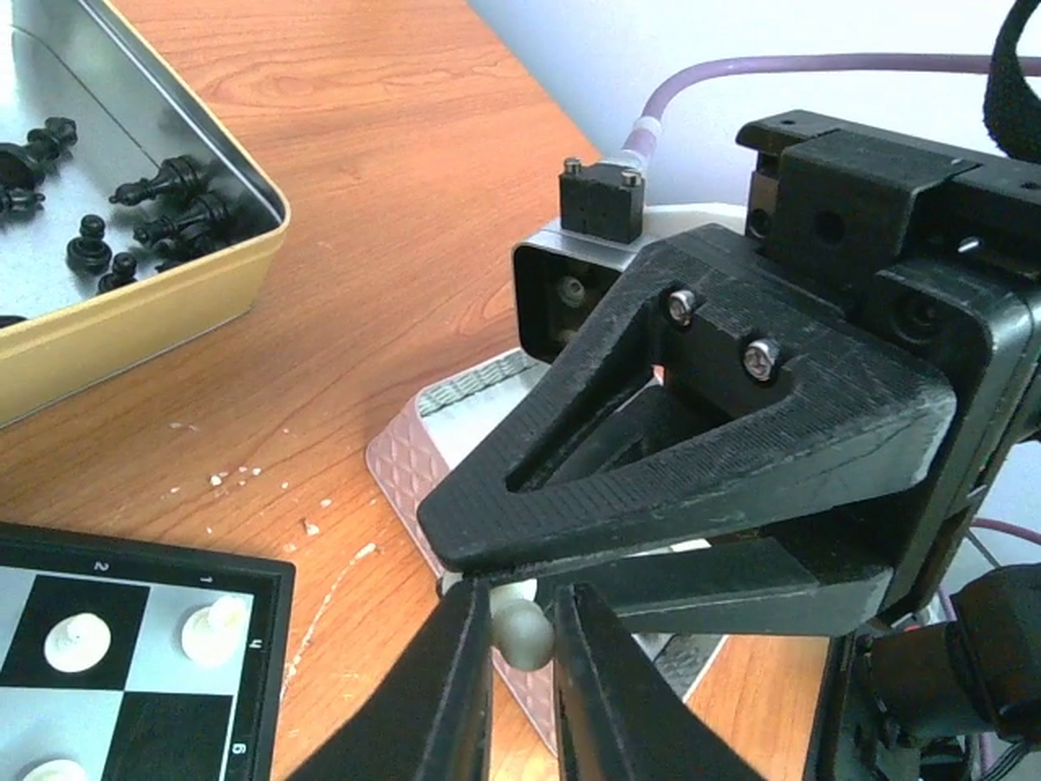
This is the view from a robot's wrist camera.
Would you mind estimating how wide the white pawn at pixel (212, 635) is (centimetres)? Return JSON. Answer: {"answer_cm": 2}
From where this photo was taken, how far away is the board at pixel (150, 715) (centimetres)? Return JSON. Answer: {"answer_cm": 19}
